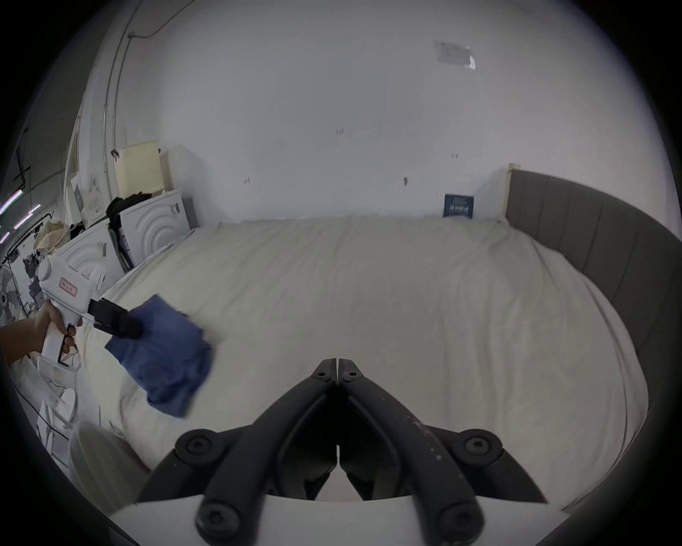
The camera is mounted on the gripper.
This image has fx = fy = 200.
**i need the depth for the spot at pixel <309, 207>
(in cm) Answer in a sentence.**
The camera sees the spot at pixel <309, 207> at a depth of 116.3cm.

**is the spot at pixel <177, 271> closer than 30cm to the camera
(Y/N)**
N

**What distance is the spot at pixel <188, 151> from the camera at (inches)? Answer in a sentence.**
The z-distance from the camera to the spot at pixel <188, 151> is 43.0in.

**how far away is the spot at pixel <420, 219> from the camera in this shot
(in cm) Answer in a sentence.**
Along the camera's viewing axis, the spot at pixel <420, 219> is 91.8cm out.

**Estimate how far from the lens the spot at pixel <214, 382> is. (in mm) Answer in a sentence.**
From the lens, the spot at pixel <214, 382> is about 255mm away.

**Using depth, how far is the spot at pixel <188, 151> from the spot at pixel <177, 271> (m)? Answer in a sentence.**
In the real scene, the spot at pixel <188, 151> and the spot at pixel <177, 271> are separated by 1.216m, point to point.

